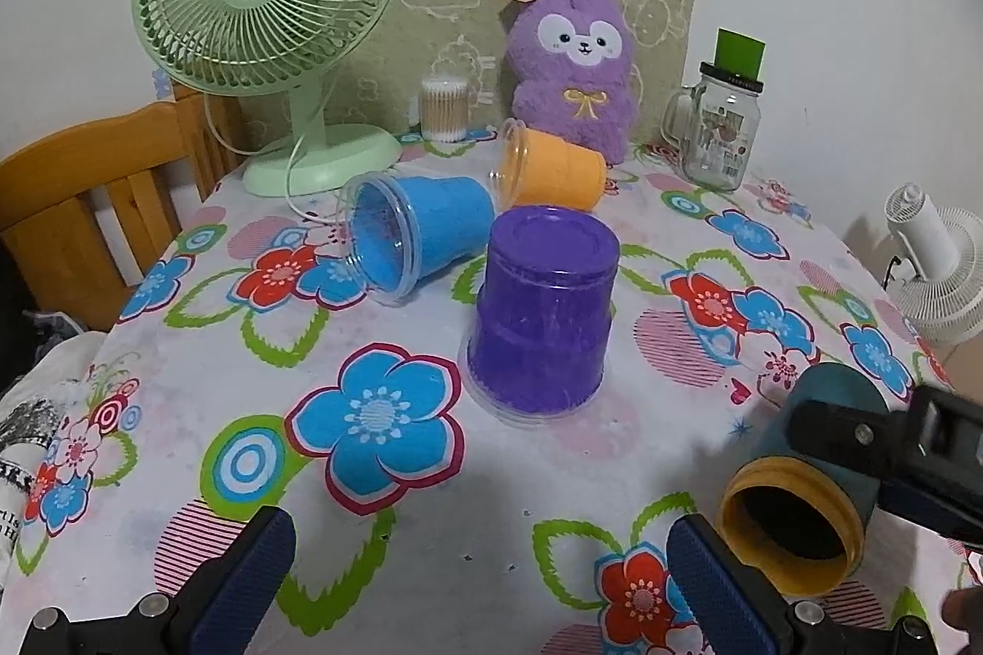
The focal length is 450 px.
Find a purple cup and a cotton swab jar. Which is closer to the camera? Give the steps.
Purple cup: pixel (544, 317), depth ≈ 17.1 cm
Cotton swab jar: pixel (444, 110), depth ≈ 43.5 cm
Compare the depths: 17.1 < 43.5
Closer to the camera: purple cup
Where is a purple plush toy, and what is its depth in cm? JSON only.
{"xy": [572, 62], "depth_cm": 36.4}
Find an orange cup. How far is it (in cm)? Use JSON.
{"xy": [547, 171], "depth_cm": 30.6}
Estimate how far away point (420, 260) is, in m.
0.234
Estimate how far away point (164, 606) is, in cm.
6.2
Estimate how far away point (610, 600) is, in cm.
15.4
